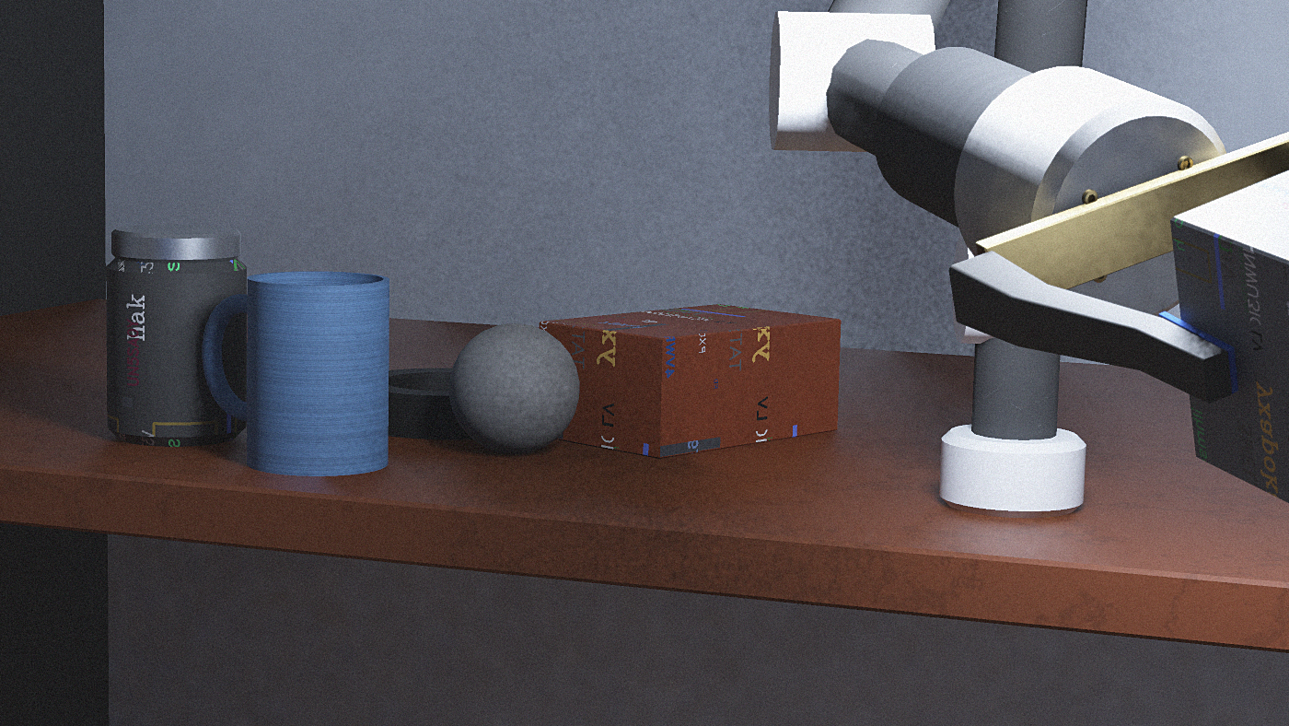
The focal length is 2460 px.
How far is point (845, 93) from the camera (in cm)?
87.9
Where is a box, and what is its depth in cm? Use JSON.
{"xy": [700, 378], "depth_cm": 129.8}
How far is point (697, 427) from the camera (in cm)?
130.1
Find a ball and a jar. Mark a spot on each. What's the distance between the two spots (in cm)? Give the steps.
Ball: at (514, 389), depth ≈ 125.1 cm
Jar: at (168, 333), depth ≈ 127.3 cm
Offset across the image ≈ 18.2 cm
Depth offset = 127.3 - 125.1 = 2.2 cm
Straight-line distance = √(offset across the image² + depth offset²) = √(18.2² + 2.2²) = 18.3 cm
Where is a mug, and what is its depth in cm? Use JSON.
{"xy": [308, 371], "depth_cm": 120.5}
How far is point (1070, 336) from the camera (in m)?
0.684
